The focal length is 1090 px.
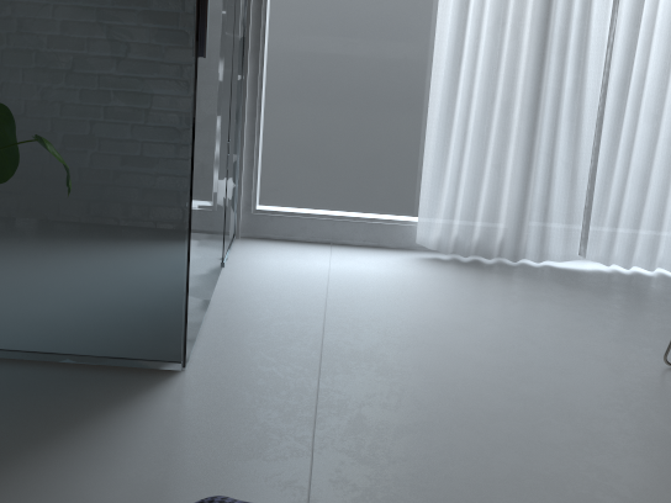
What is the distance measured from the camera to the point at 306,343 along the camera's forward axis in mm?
3156

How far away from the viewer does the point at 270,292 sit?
139 inches

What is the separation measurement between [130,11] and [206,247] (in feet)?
2.64

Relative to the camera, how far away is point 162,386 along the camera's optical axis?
283 centimetres

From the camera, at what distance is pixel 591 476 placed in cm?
252

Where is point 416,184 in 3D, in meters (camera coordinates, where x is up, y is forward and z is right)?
(0.25, 4.05, 0.30)

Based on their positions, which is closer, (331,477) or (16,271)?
(331,477)

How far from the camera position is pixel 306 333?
323 centimetres

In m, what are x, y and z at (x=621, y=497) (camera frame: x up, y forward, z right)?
(-0.55, 2.44, 0.64)

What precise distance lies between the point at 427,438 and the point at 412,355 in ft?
1.63

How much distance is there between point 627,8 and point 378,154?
3.38ft

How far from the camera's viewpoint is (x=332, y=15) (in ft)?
12.7

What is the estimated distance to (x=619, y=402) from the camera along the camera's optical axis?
2.92 m

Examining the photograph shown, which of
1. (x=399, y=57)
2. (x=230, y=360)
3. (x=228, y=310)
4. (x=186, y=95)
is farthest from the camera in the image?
(x=399, y=57)

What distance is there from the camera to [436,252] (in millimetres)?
4061

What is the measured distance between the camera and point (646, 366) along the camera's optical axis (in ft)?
10.4

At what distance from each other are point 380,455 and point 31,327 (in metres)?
1.00

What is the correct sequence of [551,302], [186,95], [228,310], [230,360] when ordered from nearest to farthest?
[186,95] → [230,360] → [228,310] → [551,302]

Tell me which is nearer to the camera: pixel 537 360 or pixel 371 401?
pixel 371 401

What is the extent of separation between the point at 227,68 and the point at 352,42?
675mm

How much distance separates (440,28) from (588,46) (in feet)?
1.73

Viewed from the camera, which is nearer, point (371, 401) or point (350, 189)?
point (371, 401)

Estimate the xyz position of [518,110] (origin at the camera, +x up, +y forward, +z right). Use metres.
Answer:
(0.51, 3.86, 0.66)
